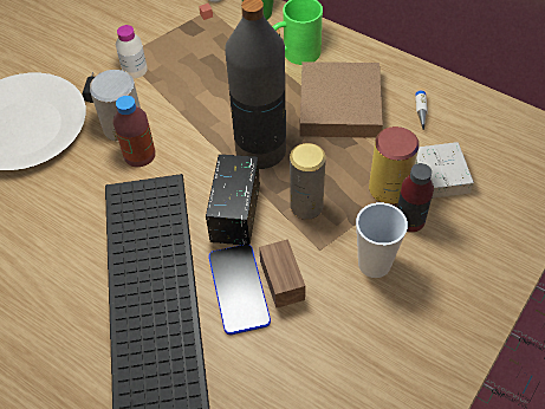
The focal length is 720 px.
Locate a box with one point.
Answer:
[341, 99]

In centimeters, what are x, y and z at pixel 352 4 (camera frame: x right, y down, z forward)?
(18.0, -44.8, 161.0)

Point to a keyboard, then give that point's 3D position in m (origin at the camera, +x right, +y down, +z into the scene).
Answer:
(154,313), at (-0.173, 0.160, 1.052)

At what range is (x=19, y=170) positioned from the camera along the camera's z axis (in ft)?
4.037

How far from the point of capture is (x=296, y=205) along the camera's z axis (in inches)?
44.49

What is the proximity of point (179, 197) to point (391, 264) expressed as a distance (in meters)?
0.356

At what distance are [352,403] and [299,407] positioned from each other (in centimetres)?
7.3

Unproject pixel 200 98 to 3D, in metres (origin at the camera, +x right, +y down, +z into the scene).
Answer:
(-0.132, -0.194, 1.316)

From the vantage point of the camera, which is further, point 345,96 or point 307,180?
point 345,96

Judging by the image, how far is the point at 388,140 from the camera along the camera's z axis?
1.089 meters

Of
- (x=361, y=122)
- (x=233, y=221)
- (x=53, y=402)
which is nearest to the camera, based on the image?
(x=53, y=402)

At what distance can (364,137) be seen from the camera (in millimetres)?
1253

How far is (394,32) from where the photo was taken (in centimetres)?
159.8

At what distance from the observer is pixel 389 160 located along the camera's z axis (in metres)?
1.077

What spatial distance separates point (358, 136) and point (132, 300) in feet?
1.572

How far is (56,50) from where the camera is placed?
140.2 cm

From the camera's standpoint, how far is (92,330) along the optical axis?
3.458 ft

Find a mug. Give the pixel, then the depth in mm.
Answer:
(302,33), 1298 mm

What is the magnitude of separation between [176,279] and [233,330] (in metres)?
0.120

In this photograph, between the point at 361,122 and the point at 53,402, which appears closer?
the point at 53,402
